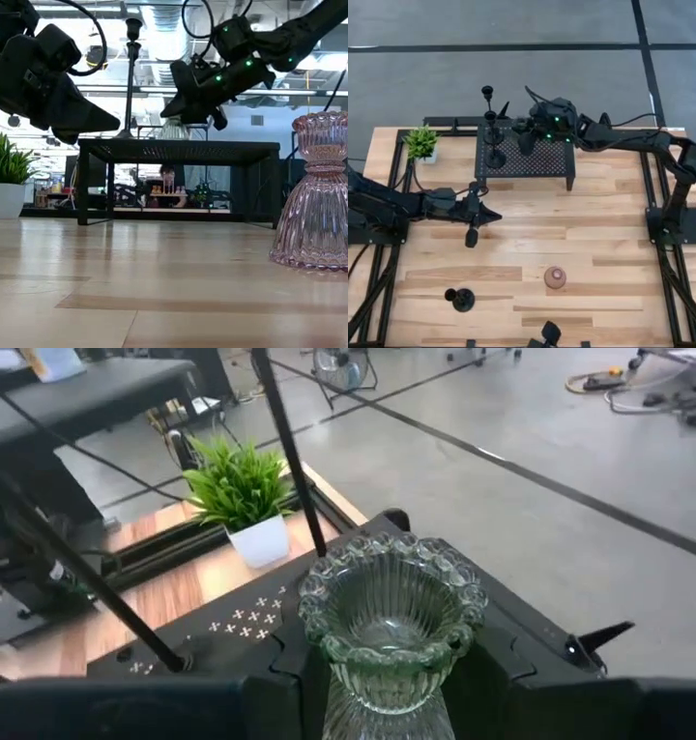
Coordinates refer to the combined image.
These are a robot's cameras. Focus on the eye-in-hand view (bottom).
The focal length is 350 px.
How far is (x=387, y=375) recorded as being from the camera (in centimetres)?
335.5

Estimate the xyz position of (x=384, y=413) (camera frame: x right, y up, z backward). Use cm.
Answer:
(28.4, 104.4, -278.5)

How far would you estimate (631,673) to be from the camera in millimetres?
1064

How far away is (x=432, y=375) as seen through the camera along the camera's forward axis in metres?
3.183

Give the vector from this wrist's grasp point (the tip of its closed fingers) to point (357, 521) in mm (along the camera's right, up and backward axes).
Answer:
(1, 48, -344)

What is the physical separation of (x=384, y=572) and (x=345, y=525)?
0.368 meters

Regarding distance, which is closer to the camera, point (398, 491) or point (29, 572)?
point (29, 572)

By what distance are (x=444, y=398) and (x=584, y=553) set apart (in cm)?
183.7

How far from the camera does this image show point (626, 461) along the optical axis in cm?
182.9

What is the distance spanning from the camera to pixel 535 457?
200.0cm

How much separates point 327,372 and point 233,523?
302.3 cm

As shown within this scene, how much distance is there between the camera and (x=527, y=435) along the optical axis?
85.96 inches

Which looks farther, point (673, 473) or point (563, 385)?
point (563, 385)

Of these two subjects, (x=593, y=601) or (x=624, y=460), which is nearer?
(x=593, y=601)

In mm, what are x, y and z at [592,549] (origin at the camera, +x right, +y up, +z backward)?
(1002, -20, -1442)

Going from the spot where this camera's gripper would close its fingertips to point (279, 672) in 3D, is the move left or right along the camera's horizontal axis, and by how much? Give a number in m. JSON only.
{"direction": "left", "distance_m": 0.022}

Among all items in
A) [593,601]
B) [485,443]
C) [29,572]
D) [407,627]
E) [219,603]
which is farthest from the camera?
[485,443]

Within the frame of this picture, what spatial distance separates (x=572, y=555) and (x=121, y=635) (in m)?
1.566

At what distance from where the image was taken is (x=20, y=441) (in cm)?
63.1

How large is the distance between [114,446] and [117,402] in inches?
118.73

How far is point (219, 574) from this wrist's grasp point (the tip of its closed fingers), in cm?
38.6

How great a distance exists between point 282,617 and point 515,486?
189.3 cm

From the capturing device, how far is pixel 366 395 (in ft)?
10.121

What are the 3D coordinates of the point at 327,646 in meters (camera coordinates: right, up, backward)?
(-0.004, -0.021, -0.074)

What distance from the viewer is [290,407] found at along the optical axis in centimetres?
318.7

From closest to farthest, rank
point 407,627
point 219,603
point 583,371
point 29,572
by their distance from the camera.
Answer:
point 407,627
point 219,603
point 29,572
point 583,371

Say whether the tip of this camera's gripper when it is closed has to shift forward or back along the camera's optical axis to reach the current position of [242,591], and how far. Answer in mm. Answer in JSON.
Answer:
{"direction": "forward", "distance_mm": 122}
